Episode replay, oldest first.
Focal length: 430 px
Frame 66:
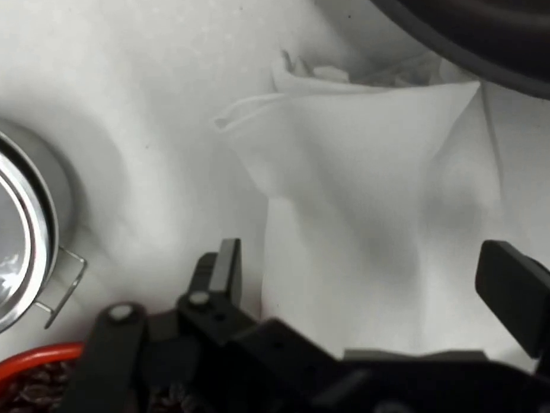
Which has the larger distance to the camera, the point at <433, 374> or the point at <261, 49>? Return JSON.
{"result": "point at <261, 49>"}
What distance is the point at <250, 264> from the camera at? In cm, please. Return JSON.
{"result_cm": 23.7}
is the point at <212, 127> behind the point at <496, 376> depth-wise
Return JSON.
{"result": true}
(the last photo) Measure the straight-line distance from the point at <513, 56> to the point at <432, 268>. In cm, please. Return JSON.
{"result_cm": 10.9}
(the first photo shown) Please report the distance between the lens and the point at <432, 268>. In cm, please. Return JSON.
{"result_cm": 23.2}
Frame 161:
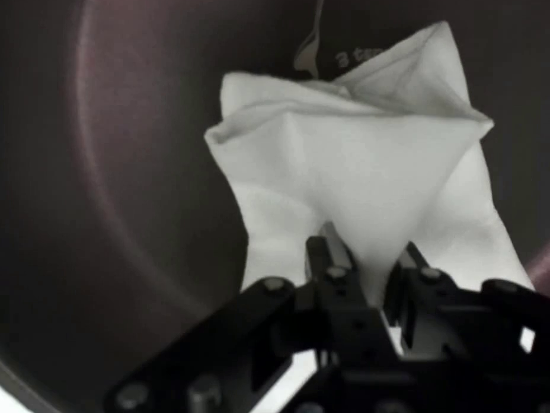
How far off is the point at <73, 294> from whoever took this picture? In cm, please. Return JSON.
{"result_cm": 17.6}
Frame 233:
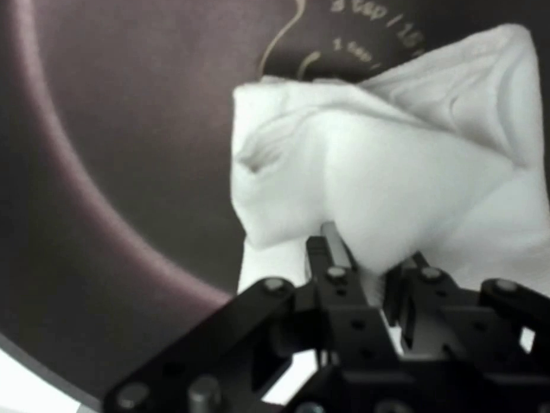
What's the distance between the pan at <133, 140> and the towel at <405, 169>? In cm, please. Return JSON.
{"result_cm": 10.9}
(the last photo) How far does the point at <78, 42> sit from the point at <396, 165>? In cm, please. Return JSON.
{"result_cm": 12.5}
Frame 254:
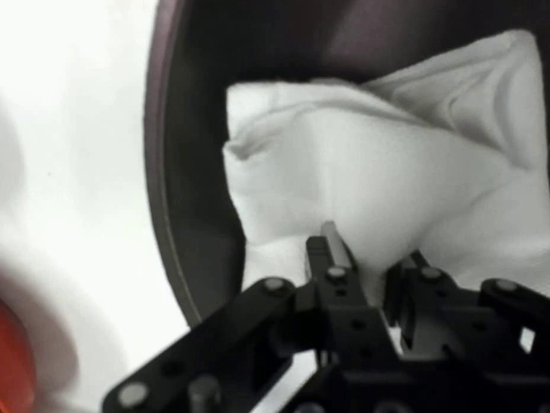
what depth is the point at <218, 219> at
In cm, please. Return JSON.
{"result_cm": 17.7}
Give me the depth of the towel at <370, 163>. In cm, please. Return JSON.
{"result_cm": 14.3}
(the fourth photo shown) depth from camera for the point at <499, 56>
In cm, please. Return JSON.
{"result_cm": 14.3}
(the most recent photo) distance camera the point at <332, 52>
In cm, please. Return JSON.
{"result_cm": 15.7}
